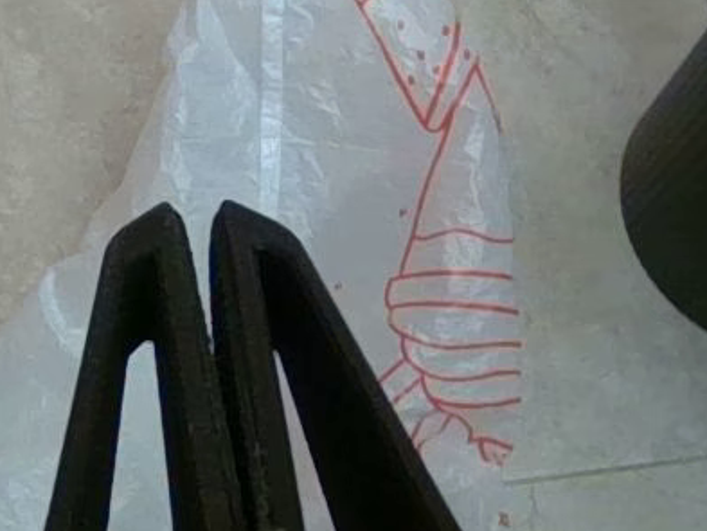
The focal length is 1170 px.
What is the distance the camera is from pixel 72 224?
2.336 ft

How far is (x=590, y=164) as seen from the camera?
2.620 feet

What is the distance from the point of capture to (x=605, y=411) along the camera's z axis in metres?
0.73

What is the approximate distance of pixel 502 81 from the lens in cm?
81.0

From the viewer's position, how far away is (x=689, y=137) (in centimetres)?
65.5

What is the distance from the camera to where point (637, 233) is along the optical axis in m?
0.76

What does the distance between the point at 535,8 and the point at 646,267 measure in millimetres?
196

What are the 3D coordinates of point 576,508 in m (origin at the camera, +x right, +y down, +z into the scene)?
(0.121, 0.138, 0.708)

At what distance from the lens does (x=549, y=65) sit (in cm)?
82.4

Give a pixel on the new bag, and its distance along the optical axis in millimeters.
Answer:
[310,85], 592 millimeters

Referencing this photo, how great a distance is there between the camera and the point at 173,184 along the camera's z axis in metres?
0.58

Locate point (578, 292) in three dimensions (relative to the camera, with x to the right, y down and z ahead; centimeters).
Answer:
(12.9, 1.6, 75.8)

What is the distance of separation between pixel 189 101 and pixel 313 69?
63 millimetres
